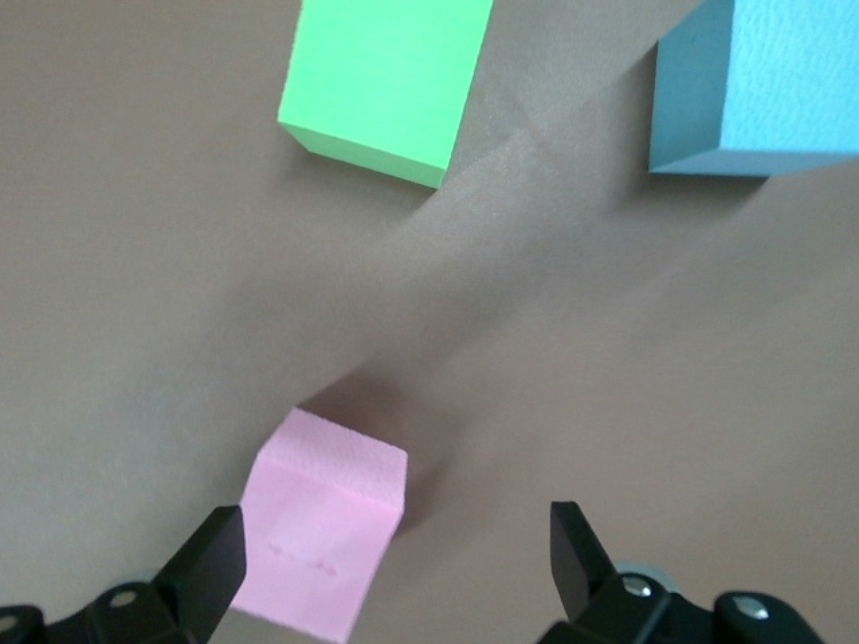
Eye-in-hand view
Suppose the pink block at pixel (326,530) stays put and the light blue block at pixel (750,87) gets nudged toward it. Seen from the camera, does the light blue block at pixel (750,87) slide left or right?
Left

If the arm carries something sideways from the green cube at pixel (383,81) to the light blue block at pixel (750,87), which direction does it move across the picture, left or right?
Right

